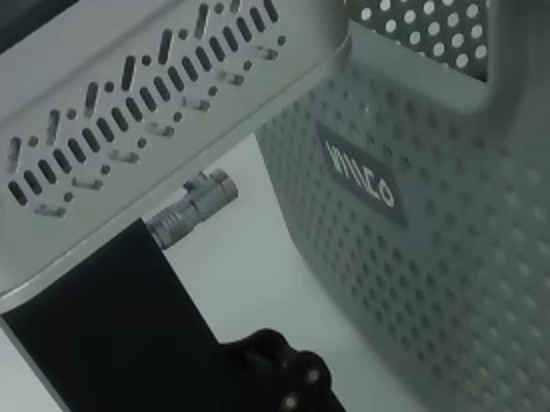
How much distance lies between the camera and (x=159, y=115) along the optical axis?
0.24 metres

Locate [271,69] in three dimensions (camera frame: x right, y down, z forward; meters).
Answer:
(-0.001, -0.028, 0.248)

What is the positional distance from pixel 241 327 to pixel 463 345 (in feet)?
0.53

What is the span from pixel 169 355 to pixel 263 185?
12.20 inches

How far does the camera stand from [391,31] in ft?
1.79

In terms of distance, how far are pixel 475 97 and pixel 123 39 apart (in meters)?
0.08

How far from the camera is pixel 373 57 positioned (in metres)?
0.31

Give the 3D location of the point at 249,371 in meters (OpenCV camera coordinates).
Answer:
(-0.007, 0.042, 0.306)

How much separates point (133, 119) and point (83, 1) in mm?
25

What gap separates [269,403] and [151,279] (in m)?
0.05

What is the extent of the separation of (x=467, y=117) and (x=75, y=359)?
0.11 metres

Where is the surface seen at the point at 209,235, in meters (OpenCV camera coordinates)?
(-0.031, 0.014, 0.570)

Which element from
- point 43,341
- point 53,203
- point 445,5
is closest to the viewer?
point 53,203

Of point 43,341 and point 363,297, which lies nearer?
point 43,341

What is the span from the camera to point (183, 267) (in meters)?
0.55

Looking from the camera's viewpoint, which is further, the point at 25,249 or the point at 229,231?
the point at 229,231

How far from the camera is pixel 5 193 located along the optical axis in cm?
22.9

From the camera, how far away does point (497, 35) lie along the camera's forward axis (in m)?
0.24

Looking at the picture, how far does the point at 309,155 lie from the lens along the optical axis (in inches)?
16.56

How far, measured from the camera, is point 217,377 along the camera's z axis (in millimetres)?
300

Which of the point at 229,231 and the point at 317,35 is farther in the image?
the point at 229,231

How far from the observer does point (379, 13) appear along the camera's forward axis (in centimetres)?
54.0

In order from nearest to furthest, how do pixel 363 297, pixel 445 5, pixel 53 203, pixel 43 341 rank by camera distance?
1. pixel 53 203
2. pixel 43 341
3. pixel 363 297
4. pixel 445 5
